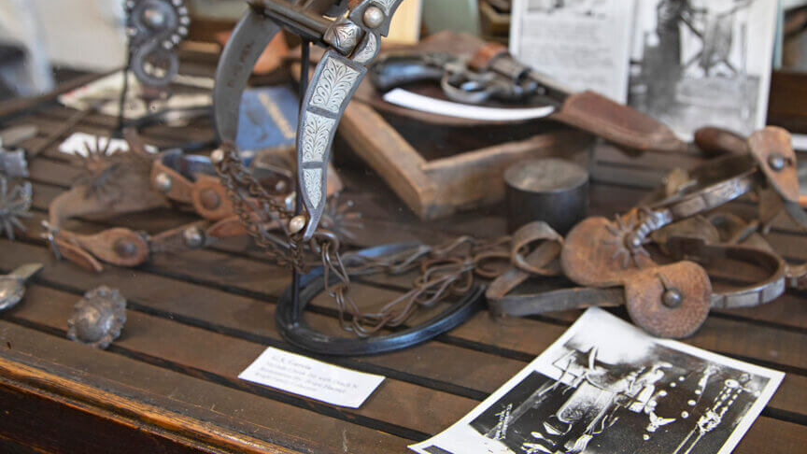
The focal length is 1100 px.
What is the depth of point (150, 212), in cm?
94.3
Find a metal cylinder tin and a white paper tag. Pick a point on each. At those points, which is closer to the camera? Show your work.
Metal cylinder tin: pixel (546, 193), depth ≈ 87.2 cm
White paper tag: pixel (310, 378), depth ≈ 73.5 cm
Comparison: 73.5 < 87.2
Answer: white paper tag
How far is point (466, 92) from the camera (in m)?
1.024
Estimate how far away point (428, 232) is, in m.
0.927
